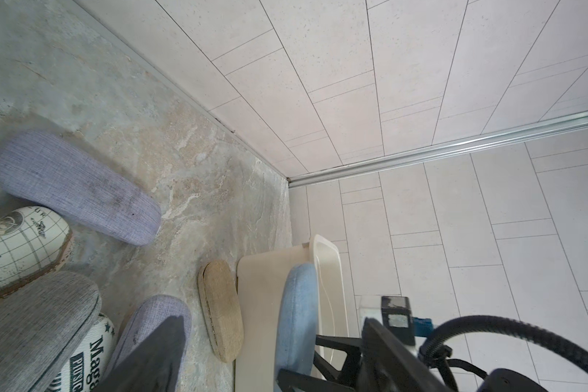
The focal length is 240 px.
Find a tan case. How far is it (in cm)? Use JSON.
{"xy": [220, 314], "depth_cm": 38.1}
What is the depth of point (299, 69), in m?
0.450
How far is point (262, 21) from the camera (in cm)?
36.2
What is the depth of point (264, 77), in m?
0.461
